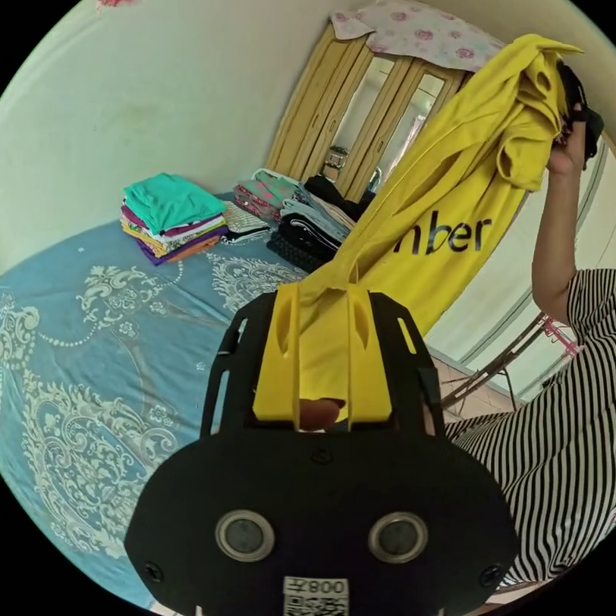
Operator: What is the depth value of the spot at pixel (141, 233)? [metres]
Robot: 0.682
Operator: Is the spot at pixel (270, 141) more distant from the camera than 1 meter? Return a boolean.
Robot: True
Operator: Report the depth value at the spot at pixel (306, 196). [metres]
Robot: 0.905
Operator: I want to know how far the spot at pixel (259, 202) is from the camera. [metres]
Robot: 1.292
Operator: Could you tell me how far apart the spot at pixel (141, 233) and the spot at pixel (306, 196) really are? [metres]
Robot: 0.736
